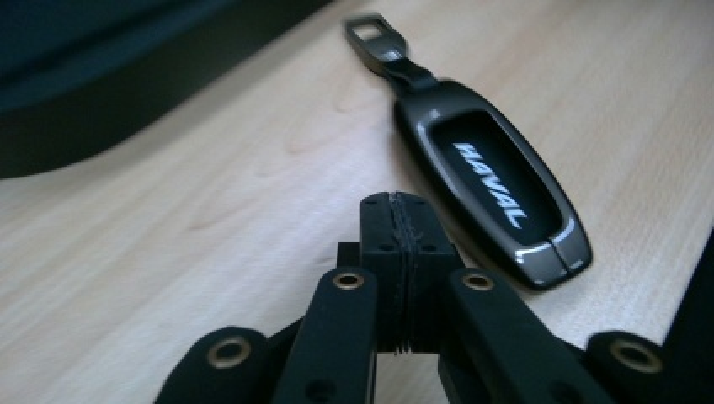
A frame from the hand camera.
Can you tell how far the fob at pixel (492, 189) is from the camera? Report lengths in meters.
0.124 meters
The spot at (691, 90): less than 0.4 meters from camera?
Yes
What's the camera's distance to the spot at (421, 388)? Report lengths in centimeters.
10.4 centimeters
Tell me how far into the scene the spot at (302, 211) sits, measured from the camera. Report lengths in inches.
5.3 inches
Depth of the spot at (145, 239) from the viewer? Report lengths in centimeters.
12.9 centimeters
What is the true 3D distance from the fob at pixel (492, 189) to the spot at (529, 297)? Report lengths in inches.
1.5 inches
